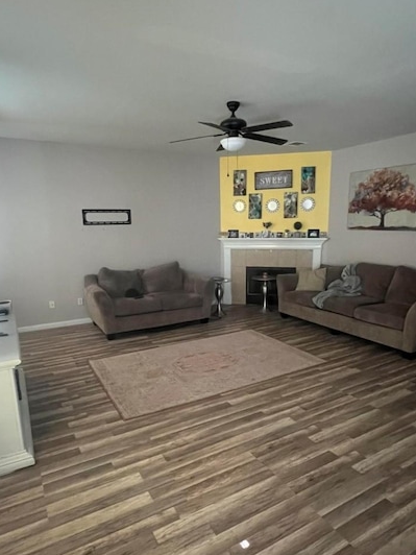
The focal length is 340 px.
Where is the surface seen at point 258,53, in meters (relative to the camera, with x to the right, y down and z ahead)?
(0.34, -1.49, 2.41)

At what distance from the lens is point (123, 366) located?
3645 millimetres

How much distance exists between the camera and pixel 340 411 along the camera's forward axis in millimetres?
2671

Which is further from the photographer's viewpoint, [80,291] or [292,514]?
[80,291]

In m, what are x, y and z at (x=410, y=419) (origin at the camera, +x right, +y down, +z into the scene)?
(1.56, 1.11, 2.53)

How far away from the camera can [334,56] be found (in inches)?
96.5

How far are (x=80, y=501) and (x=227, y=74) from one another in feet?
10.0

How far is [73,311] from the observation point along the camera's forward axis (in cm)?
530

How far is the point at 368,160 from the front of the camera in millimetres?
5162

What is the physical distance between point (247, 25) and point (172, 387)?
2756 mm

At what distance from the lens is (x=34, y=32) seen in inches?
84.9

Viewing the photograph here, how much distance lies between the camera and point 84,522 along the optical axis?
171 centimetres

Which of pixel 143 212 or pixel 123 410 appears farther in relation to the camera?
pixel 143 212

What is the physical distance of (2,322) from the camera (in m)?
3.08

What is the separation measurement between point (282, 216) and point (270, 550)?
5216 mm

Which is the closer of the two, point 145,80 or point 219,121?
point 145,80

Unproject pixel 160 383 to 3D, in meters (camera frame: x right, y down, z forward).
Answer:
(-0.46, 1.03, 3.23)

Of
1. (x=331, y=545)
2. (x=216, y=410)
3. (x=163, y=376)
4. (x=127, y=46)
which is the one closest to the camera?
(x=331, y=545)

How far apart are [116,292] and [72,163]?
1.94 meters

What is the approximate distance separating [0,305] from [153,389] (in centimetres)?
192

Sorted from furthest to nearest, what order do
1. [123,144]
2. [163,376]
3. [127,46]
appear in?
1. [123,144]
2. [163,376]
3. [127,46]

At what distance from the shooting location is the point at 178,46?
2311 millimetres

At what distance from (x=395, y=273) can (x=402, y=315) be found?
0.97m
